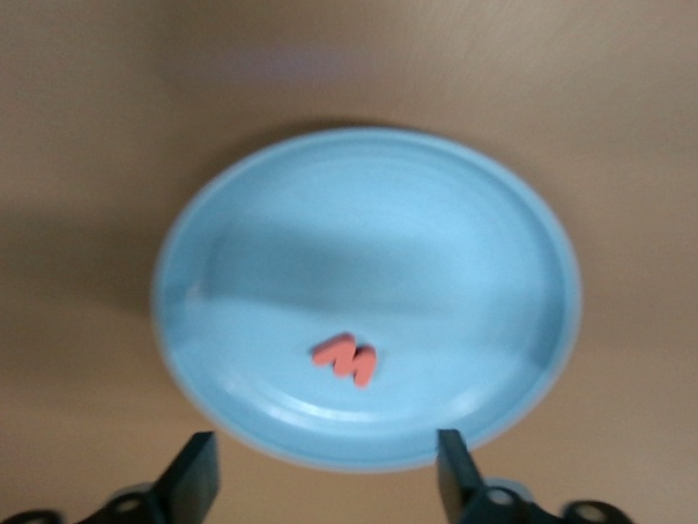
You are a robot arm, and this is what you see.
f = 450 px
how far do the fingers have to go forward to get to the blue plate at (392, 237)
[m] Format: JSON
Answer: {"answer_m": 0.056}
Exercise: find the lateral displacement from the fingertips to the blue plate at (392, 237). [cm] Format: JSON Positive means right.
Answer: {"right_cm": 2.8}
